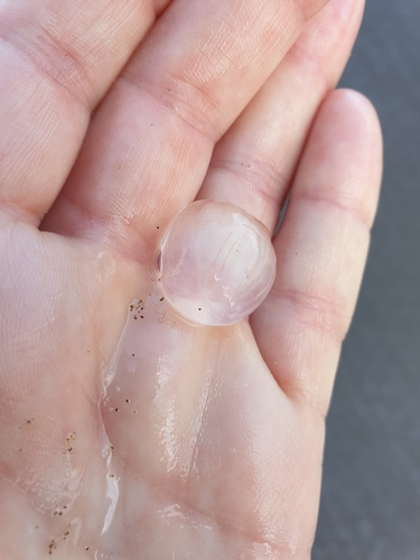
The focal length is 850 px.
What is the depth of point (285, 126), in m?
0.176
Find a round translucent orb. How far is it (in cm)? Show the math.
Location: (216, 263)
Edge pixels: (215, 325), (217, 203)
Span in pixels = √((217 - 215)² + (325 - 203)²) = 122 px
Physical span ≈ 2.2 cm
Distance from the camera = focal length × physical span / span in pixels = 850 × 2.2 / 122 = 15.3 cm
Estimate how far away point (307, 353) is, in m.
0.166
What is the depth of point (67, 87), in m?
0.152
